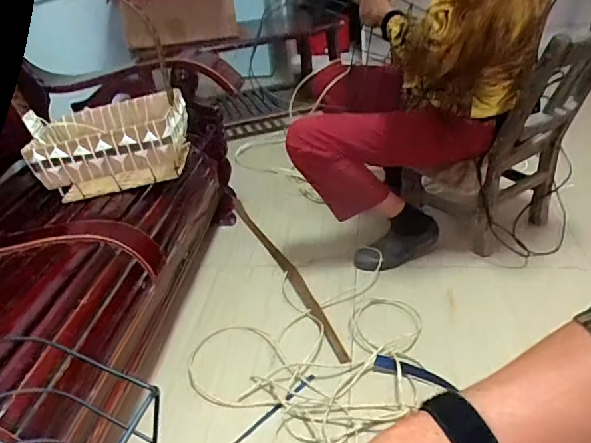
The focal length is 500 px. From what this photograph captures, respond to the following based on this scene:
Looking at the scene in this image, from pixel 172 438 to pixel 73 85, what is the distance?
3.472ft

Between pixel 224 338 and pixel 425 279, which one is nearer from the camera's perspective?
pixel 224 338

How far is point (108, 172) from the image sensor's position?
45.54 inches

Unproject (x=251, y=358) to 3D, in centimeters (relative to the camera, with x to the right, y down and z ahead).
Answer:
(-10.0, 30.9, 111.9)

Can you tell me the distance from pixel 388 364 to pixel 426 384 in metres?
0.087

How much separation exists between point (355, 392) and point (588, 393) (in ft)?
2.682

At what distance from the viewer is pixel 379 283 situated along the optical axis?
4.243 ft

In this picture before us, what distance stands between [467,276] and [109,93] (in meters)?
1.151

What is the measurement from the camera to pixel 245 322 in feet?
4.761

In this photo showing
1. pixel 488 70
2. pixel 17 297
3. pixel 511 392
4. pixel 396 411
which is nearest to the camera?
pixel 511 392

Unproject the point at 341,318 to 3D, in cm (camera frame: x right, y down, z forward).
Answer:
(11.1, 23.5, 120.8)

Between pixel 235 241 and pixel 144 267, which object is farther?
pixel 235 241

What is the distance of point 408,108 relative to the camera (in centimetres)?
128.6

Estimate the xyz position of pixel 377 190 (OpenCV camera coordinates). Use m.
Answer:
(0.208, -0.078, 1.258)

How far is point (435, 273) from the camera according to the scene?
4.409ft

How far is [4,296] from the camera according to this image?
0.894 metres

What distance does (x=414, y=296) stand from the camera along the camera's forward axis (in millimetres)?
1279

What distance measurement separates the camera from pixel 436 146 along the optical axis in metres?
1.242

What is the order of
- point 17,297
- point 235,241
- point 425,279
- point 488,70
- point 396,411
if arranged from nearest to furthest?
point 17,297
point 396,411
point 488,70
point 425,279
point 235,241

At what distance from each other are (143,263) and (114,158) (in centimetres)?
25.9

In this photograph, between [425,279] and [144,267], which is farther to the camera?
[425,279]

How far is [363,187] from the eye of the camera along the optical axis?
1232 mm

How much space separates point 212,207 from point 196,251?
0.152 metres
